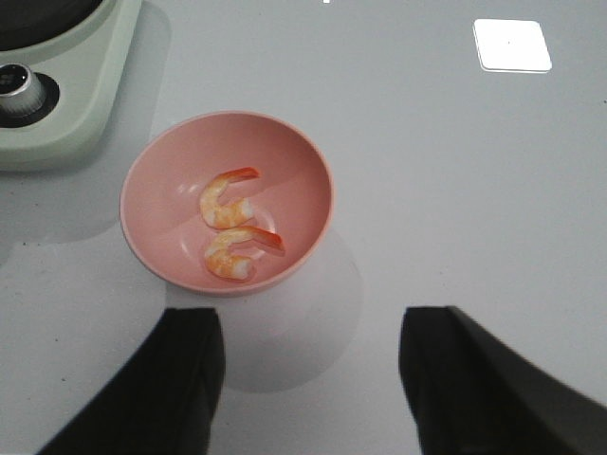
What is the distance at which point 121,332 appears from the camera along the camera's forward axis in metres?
0.313

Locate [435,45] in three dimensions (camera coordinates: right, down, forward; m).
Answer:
(0.129, -0.164, 0.449)

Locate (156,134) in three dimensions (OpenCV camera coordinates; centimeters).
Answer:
(-12.1, -6.9, 39.1)

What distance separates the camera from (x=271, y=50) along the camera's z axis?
1.448 feet

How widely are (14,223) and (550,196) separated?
409 mm

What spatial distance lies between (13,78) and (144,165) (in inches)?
4.15

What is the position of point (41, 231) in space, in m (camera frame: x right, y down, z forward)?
(-0.191, 0.011, 0.347)

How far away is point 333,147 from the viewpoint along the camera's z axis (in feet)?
1.275

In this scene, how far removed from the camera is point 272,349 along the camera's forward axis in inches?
12.16

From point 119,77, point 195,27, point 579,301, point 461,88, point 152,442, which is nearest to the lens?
point 152,442

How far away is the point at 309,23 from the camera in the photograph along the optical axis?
460mm

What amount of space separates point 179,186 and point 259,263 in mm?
81

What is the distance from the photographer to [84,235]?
346 millimetres

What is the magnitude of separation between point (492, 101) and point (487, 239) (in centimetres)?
13.8

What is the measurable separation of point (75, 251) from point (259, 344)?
151mm

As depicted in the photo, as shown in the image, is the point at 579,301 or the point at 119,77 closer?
the point at 579,301

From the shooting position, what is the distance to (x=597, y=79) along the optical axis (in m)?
0.430

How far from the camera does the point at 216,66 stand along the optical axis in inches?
16.92

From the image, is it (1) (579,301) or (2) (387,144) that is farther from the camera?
(2) (387,144)

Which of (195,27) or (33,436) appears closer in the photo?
(33,436)

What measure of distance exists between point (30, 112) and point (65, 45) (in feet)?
0.222

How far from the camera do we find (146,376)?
0.301 ft

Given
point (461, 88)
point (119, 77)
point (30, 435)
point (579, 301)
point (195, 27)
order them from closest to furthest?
1. point (30, 435)
2. point (579, 301)
3. point (119, 77)
4. point (461, 88)
5. point (195, 27)
